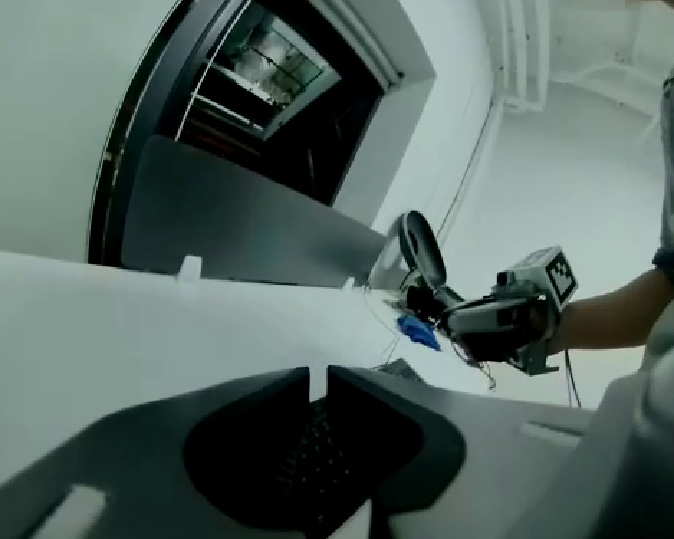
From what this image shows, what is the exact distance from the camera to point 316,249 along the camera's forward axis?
23.74 inches

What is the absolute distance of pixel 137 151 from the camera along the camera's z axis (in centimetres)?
37.6

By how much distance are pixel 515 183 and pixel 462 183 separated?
1.725 feet

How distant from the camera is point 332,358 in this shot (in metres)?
0.405

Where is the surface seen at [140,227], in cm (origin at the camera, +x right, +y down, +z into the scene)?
(-32.7, -6.8, 27.6)

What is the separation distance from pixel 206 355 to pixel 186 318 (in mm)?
85

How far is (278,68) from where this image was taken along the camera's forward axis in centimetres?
276.2

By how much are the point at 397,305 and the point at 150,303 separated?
2.988 ft

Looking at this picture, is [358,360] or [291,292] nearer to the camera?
[358,360]

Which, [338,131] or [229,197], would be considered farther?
[338,131]

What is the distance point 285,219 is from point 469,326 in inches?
16.18

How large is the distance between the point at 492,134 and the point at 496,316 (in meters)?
2.162

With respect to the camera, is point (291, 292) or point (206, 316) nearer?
point (206, 316)

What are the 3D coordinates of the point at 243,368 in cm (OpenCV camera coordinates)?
(-13.2, 14.5, 28.1)

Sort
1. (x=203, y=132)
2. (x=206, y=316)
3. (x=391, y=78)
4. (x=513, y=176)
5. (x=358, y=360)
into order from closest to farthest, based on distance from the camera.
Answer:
(x=206, y=316) < (x=358, y=360) < (x=391, y=78) < (x=203, y=132) < (x=513, y=176)

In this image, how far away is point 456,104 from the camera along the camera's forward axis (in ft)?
3.107

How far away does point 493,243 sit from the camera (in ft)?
5.400

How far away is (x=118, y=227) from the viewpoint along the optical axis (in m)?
0.404

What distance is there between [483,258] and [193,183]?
6.687ft

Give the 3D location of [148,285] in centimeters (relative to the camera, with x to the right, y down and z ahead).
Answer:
(-33.9, 3.1, 31.1)

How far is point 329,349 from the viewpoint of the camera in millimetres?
429

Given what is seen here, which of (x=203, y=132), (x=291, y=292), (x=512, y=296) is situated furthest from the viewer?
(x=203, y=132)

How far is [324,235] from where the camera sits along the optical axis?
1.944 ft
